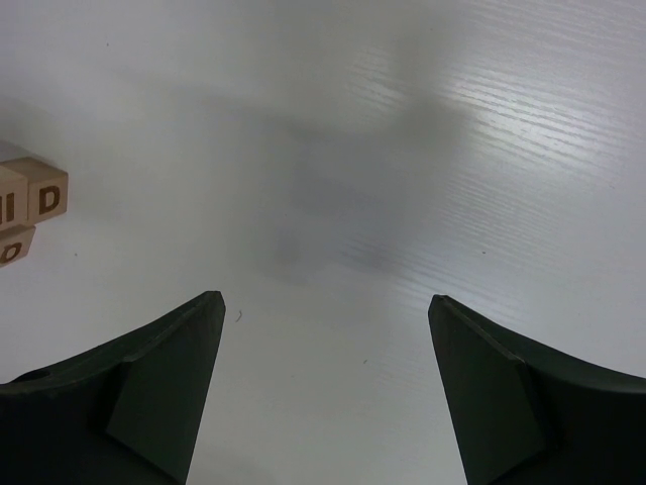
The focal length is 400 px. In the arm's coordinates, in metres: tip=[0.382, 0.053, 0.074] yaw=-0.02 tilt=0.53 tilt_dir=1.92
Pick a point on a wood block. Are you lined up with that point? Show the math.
Wood block: pixel (45, 181)
Where the gripper would land: (355, 230)
Gap right in the image ≈ -0.190 m
Gap up in the image ≈ 0.025 m
Image right, in the arm's axes = (cos(yaw), sin(yaw)) = (cos(-0.02), sin(-0.02)) = (1.000, -0.020)
Image up, in the arm's axes = (-sin(yaw), cos(yaw)) = (0.020, 1.000)
Move = gap right × image right + gap up × image up = -0.190 × (1.000, -0.020) + 0.025 × (0.020, 1.000) = (-0.190, 0.029) m
Target = tip + move = (0.382, 0.053) + (-0.190, 0.029) = (0.192, 0.082) m
Length of the move = √((-0.190)² + 0.029²) = 0.192 m
Lined up (within 0.02 m)? 0.192 ≥ 0.02, so no
